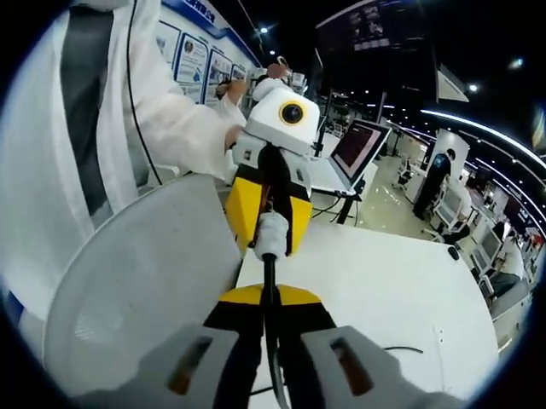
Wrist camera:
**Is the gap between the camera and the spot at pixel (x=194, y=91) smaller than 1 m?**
Nope.

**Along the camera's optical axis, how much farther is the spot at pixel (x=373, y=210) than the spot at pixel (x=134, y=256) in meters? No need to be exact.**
2.3 m.

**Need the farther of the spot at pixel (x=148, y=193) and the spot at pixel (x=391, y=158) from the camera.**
The spot at pixel (x=391, y=158).

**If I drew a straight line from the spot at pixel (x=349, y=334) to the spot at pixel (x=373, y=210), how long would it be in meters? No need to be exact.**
2.9 m.

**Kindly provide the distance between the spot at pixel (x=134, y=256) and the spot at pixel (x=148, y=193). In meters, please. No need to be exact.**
0.1 m.

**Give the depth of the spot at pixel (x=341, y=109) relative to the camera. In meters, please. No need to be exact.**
4.1 m.

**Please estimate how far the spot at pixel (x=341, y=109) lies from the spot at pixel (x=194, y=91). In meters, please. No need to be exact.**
3.9 m.

